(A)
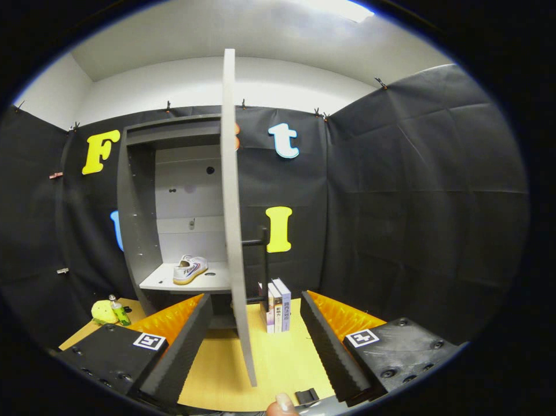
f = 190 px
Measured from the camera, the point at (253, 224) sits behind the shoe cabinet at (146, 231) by 46.5 cm.
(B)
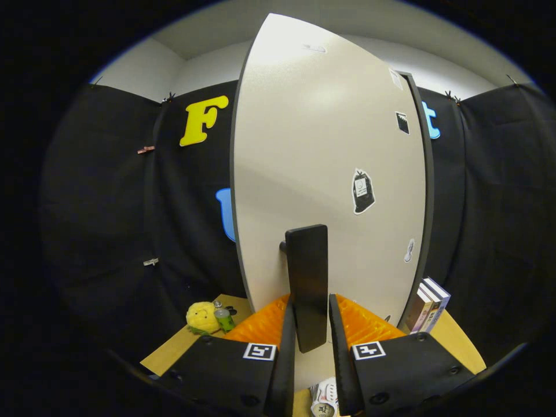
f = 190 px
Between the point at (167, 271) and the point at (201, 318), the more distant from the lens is the point at (167, 271).
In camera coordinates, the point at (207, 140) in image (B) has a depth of 82.7 cm.
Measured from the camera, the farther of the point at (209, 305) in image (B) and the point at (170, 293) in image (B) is the point at (170, 293) in image (B).
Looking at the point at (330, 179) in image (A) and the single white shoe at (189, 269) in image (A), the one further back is the point at (330, 179) in image (A).
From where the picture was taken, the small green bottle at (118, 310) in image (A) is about 45.6 cm away.
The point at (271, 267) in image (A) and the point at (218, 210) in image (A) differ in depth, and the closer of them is the point at (218, 210) in image (A).
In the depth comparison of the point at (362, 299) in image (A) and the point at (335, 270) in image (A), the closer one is the point at (362, 299) in image (A).
